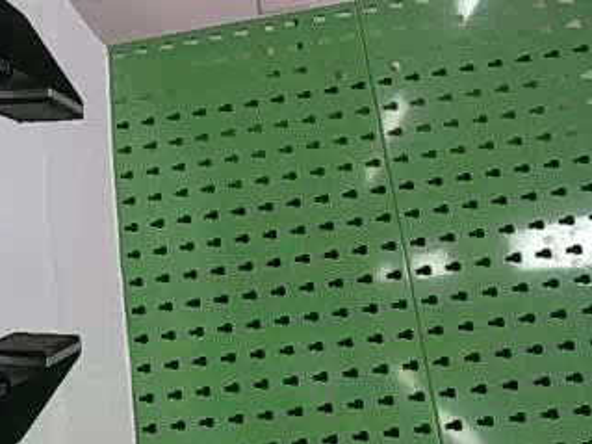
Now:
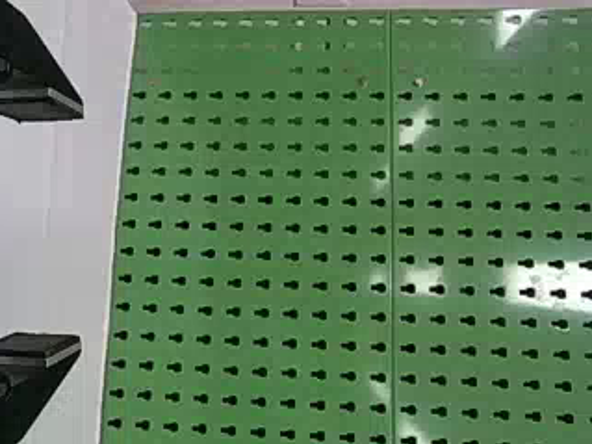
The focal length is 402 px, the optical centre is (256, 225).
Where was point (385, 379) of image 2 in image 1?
[418, 367]
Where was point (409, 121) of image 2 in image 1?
[394, 105]
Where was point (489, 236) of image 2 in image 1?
[494, 205]
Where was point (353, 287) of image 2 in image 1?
[369, 279]
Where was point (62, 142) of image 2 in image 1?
[54, 183]
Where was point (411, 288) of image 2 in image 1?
[427, 270]
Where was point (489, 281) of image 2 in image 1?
[503, 249]
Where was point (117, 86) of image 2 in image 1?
[100, 120]
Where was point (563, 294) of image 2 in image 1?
[579, 249]
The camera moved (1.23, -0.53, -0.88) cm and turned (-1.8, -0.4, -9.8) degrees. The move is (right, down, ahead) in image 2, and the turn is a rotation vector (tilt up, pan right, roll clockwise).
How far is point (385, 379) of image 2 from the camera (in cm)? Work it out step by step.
Match in image 1: (418, 367)
Lens distortion: small
Corrected for the turn = (418, 367) rotated by (1.8, 0.4, 9.8) degrees = (394, 379)
Disparity in x = 394 - 385 = 9 px, too small to triangulate
Depth by eye ≈ 67.6 cm
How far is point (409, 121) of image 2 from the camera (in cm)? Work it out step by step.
Match in image 1: (394, 105)
Lens distortion: small
Corrected for the turn = (394, 105) rotated by (1.8, 0.4, 9.8) degrees = (418, 117)
Disparity in x = 418 - 409 = 9 px, too small to triangulate
Depth by eye ≈ 73.3 cm
